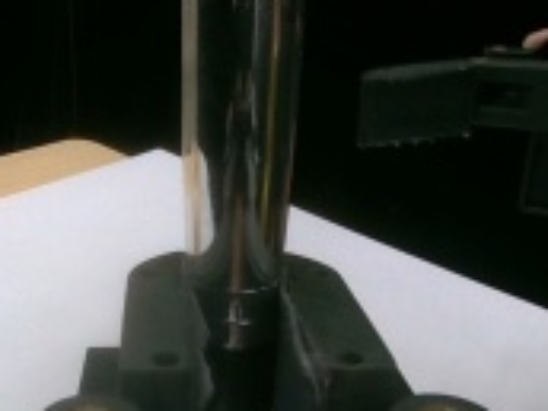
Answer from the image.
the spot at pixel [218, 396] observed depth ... 8.8 cm
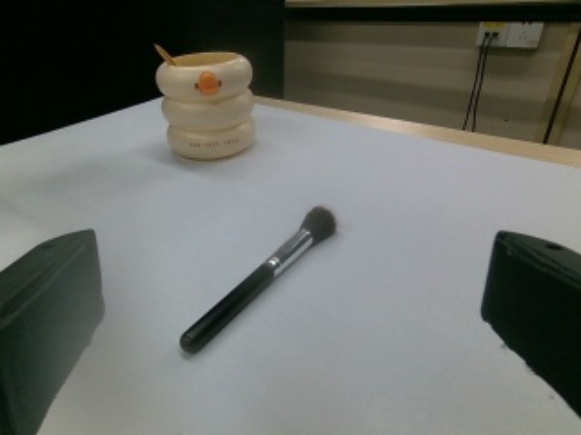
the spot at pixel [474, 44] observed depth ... 135.6 cm
